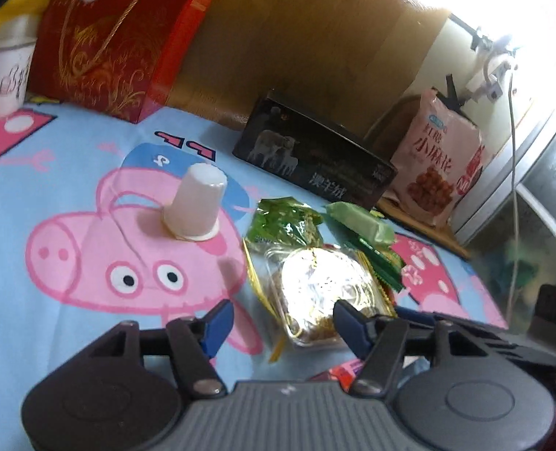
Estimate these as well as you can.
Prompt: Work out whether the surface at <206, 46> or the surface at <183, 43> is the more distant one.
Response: The surface at <206, 46> is the more distant one.

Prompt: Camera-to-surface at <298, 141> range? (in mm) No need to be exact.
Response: It's about 315 mm away.

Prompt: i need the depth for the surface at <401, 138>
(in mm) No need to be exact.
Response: The camera is 473 mm from the surface at <401, 138>.

